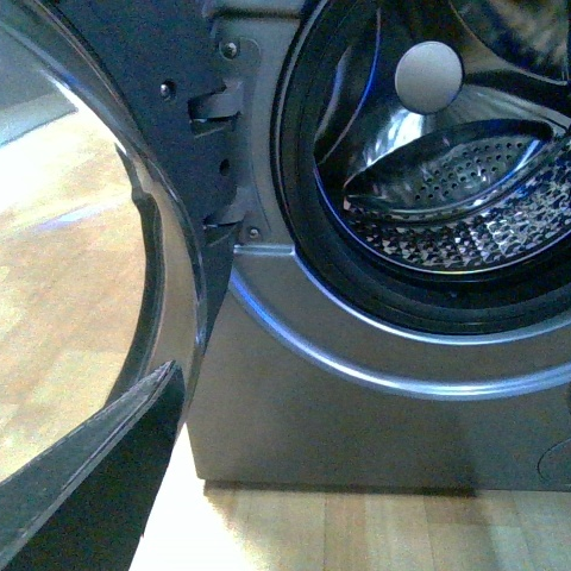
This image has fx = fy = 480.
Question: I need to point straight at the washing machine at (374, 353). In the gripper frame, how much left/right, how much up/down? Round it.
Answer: 0.04 metres to the right and 0.24 metres down

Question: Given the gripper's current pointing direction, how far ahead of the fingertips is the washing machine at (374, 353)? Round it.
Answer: 0.32 metres

